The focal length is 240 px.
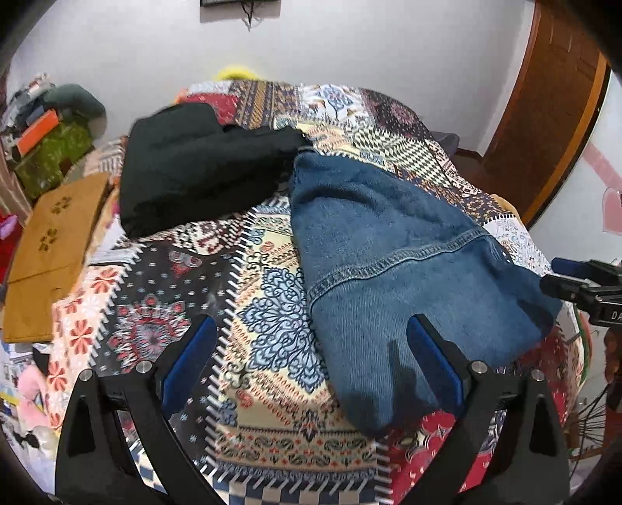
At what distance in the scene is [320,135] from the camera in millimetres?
483

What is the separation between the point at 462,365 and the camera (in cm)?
6.7

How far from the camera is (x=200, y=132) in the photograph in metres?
0.293

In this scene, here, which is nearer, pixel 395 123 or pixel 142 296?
pixel 142 296

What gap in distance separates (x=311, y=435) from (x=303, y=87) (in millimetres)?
719

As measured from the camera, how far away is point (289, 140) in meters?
0.288

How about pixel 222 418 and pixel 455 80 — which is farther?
pixel 455 80

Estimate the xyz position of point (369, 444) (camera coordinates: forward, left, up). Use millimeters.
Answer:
(134, -44, -150)

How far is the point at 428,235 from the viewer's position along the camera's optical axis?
21.8cm

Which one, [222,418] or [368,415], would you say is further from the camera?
[222,418]

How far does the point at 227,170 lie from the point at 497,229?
432mm

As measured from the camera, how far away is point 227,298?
0.725ft

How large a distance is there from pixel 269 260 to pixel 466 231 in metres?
0.218

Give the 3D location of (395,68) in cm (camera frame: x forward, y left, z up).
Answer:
(109.3, -52.1, 112.9)

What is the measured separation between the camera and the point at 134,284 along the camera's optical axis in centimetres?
20.9

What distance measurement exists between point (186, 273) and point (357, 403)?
21.6 cm

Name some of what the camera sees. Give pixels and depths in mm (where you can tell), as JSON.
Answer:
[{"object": "patterned bedspread", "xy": [272, 319], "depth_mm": 206}, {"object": "tan cardboard box", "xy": [51, 249]}, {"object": "folded blue denim garment", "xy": [393, 253], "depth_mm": 195}, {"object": "wooden door", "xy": [552, 101]}, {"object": "black garment", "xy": [194, 171], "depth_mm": 245}]

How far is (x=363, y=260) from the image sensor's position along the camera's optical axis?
0.616 ft
